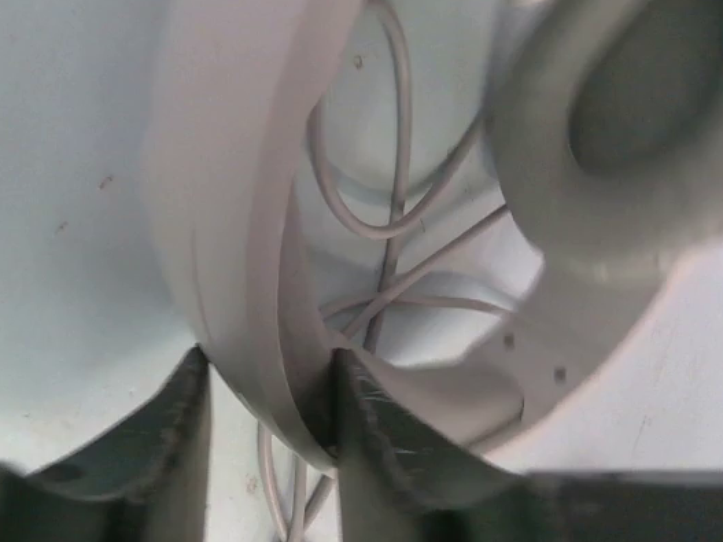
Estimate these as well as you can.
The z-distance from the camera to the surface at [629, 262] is 7 in.
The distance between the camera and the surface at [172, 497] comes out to 3 in.
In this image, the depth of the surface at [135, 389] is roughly 6 in.
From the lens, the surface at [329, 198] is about 7 in away.
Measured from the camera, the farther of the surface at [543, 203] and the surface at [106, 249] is the surface at [543, 203].
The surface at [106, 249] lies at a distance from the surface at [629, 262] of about 6 in.
